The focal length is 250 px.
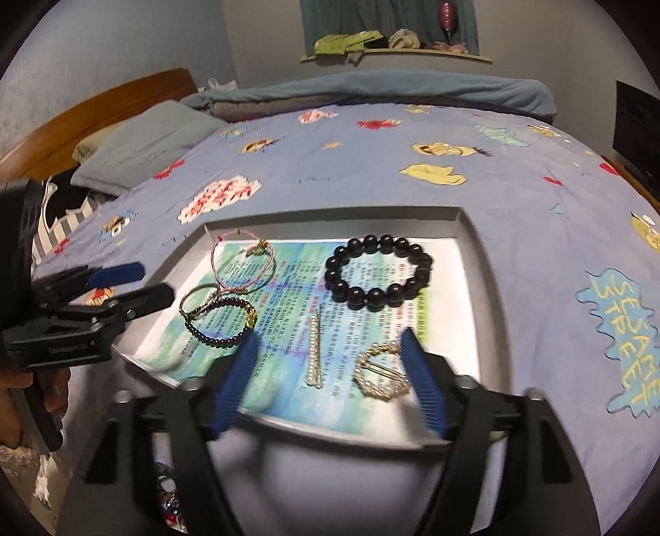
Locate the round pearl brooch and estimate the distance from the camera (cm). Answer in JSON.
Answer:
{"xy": [382, 371], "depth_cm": 14.5}

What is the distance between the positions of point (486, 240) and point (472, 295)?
8.2cm

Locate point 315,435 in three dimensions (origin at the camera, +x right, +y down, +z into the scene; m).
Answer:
(-0.005, 0.071, 0.094)

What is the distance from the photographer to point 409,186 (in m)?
0.313

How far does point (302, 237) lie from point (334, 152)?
0.292 metres

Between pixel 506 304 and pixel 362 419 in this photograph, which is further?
pixel 506 304

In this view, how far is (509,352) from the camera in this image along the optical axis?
9.7 centimetres

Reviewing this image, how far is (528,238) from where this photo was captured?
0.201 m

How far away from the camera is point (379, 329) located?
0.554 feet

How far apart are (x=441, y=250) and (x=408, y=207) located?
49 millimetres

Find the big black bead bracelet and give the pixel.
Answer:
(378, 272)

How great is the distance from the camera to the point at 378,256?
22.3cm

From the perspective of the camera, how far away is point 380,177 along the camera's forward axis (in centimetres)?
34.8

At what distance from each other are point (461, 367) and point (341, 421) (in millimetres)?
79

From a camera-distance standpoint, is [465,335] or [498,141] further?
[498,141]

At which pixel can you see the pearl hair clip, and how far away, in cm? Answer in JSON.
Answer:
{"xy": [314, 351], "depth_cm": 16.5}

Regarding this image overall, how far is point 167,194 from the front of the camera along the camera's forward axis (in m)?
0.495

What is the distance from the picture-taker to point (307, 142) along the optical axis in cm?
56.4

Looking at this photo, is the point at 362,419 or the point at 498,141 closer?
the point at 362,419

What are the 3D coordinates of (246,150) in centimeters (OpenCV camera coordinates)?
(-22.4, -33.5, 62.6)
